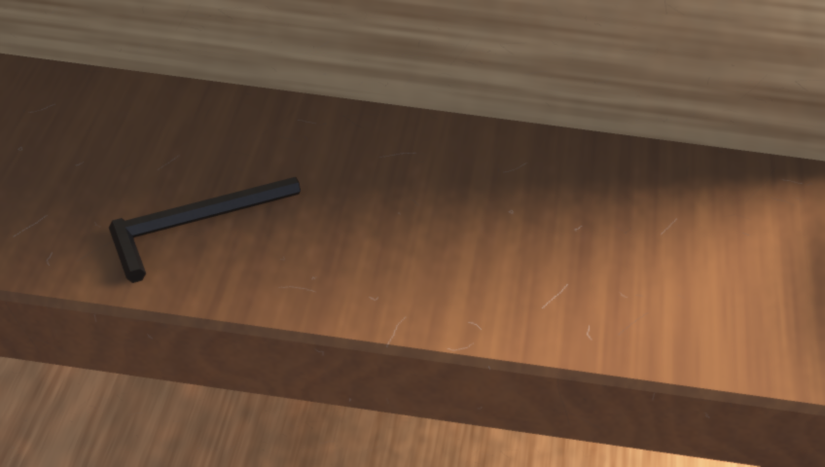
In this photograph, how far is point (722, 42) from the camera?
373mm

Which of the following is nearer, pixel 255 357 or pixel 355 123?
pixel 255 357

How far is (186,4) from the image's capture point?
1.304 ft

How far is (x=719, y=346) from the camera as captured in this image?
0.34 meters

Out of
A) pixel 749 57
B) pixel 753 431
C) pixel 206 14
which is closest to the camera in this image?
pixel 753 431

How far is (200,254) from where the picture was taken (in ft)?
1.18

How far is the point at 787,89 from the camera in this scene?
0.38 metres

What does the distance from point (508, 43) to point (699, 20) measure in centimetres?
5.8

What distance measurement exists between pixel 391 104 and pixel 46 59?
0.12 m

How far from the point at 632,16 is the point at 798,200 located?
0.08 meters

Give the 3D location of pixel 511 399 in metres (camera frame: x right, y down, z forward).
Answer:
(0.027, 0.046, 0.344)

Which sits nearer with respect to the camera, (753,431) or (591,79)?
(753,431)

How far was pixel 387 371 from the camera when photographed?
0.34 metres

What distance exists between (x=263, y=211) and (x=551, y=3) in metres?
0.11

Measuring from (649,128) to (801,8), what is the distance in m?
0.06

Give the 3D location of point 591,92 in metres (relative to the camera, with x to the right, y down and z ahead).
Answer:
(0.057, -0.045, 0.394)

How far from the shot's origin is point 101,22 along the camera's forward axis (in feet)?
1.34

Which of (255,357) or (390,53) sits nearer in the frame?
(255,357)

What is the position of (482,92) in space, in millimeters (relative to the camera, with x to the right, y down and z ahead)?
(22, -45, 402)

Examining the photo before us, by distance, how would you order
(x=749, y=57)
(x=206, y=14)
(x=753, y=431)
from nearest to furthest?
1. (x=753, y=431)
2. (x=749, y=57)
3. (x=206, y=14)

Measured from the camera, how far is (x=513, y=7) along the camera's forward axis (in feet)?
1.24

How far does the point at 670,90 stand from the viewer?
1.274 ft
